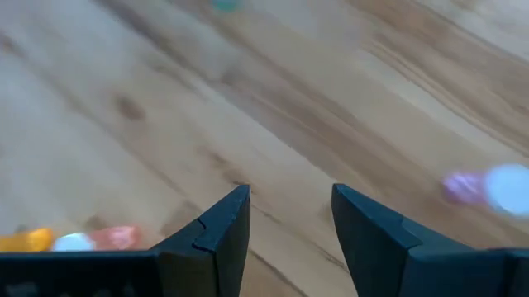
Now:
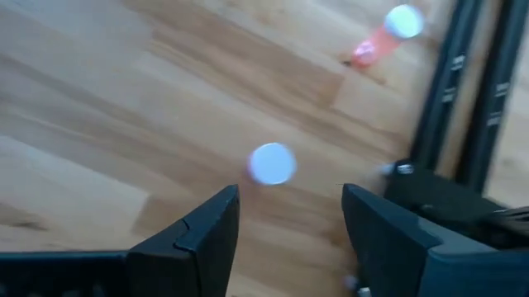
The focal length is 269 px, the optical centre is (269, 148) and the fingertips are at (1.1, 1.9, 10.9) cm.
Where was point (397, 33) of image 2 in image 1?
out of view
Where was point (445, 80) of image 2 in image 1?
out of view
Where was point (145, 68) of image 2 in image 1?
[359, 67]
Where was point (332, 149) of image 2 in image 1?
out of view
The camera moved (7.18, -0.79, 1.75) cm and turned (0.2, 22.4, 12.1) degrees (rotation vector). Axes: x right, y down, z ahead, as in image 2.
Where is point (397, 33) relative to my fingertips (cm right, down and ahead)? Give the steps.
In image 1: out of view, so can't triangulate
Estimated depth: about 20.4 cm
Right of the camera: about 9.9 cm
Down from the camera: about -8.9 cm
From the fingertips = (right, down, depth) - fingertips = (9.9, -8.9, 20.4) - (1.1, 1.9, 10.9) = (8.8, -10.8, 9.5) cm
Between the fingers? no
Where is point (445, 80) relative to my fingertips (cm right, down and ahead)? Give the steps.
In image 1: out of view, so can't triangulate
Estimated depth: about 25.5 cm
Right of the camera: about 16.9 cm
Down from the camera: about -6.6 cm
From the fingertips = (right, down, depth) - fingertips = (16.9, -6.6, 25.5) - (1.1, 1.9, 10.9) = (15.8, -8.5, 14.6) cm
Between the fingers? no
